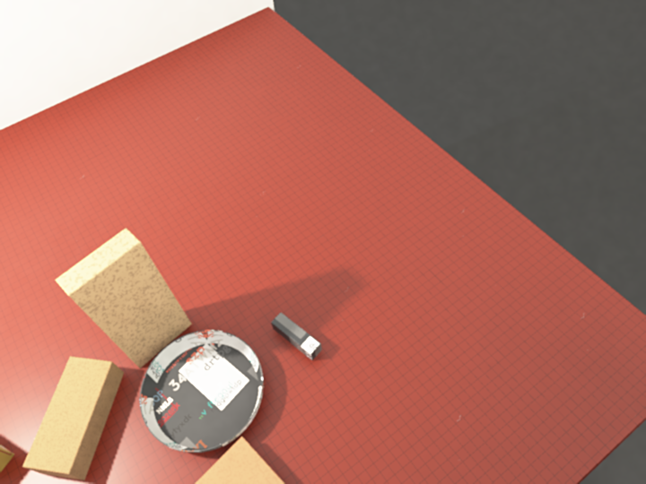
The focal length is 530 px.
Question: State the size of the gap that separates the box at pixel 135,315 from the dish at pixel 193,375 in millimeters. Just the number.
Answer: 14

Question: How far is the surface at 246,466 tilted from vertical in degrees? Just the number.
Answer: 90

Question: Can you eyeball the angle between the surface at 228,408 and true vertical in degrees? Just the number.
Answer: 90

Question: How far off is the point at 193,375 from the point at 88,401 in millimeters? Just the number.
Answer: 116

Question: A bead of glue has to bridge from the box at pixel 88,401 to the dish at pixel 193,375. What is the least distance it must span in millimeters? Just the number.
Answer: 37

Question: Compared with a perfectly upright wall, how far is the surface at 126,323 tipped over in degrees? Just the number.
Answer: 0

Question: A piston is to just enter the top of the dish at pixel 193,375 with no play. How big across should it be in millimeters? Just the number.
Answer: 138

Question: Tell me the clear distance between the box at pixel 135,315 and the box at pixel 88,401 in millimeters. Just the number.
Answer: 16

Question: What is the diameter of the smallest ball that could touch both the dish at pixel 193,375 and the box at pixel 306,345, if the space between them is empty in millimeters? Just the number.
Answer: 39

